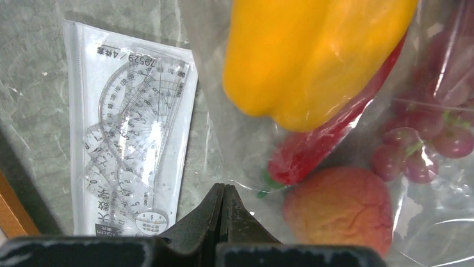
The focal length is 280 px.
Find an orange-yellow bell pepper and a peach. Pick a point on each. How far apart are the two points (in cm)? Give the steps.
Orange-yellow bell pepper: pixel (310, 47), depth ≈ 10.7 cm
Peach: pixel (336, 208), depth ≈ 15.7 cm
Difference across the image ≈ 7.7 cm
Depth difference = 15.7 − 10.7 = 5.0 cm
Total distance = √(difference across the image² + depth difference²) = √(7.7² + 5.0²) = 9.2 cm
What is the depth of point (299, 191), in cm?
17.6
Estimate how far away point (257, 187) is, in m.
0.204
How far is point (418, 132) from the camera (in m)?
0.169
